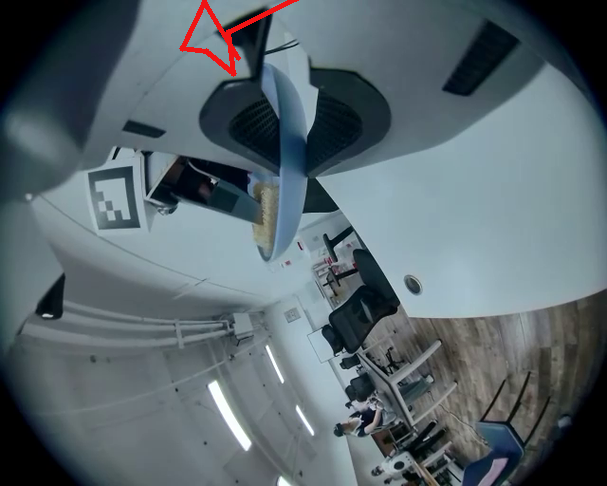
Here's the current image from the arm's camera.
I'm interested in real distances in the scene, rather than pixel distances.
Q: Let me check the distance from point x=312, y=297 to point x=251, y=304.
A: about 200 cm
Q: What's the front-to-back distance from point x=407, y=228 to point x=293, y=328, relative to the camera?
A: about 465 cm
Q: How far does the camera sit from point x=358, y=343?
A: about 106 cm
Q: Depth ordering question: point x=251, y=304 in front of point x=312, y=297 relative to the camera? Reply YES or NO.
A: NO
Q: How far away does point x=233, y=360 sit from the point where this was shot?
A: about 211 cm
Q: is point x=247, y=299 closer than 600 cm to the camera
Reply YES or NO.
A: YES
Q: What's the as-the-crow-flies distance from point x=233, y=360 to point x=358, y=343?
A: about 241 cm
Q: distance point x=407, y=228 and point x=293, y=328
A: about 567 cm
